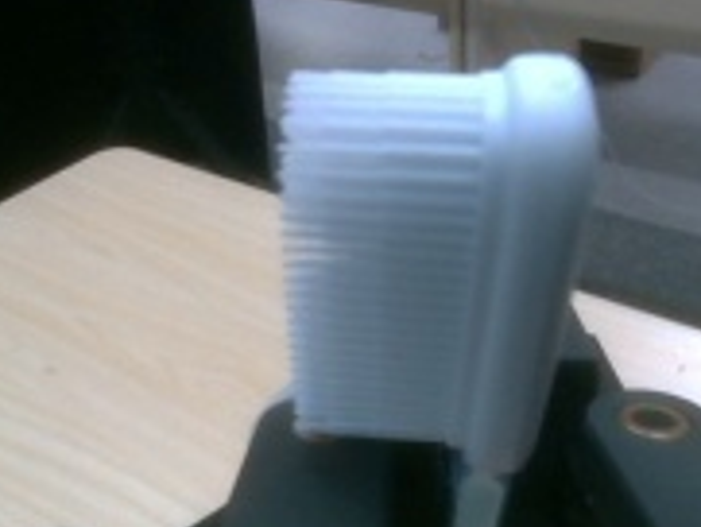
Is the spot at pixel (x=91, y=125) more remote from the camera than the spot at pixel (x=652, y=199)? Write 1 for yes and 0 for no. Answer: 0
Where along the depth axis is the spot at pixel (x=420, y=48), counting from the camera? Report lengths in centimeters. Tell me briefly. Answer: Around 257 cm.
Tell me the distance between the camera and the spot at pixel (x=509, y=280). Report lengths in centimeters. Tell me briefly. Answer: It's roughly 6 cm from the lens.
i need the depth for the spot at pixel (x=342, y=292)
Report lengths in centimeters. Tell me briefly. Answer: Close to 6 cm.
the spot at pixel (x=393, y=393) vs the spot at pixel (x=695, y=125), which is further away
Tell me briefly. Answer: The farther one is the spot at pixel (x=695, y=125).
